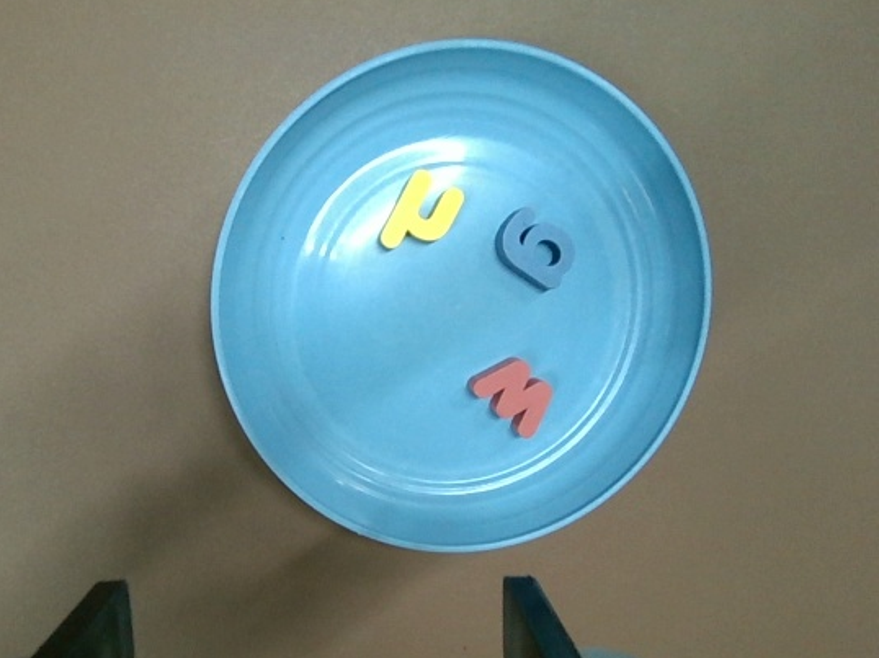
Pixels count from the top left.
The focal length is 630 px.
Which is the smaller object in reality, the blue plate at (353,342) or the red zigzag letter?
The red zigzag letter.
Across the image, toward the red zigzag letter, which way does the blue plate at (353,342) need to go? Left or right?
Right.
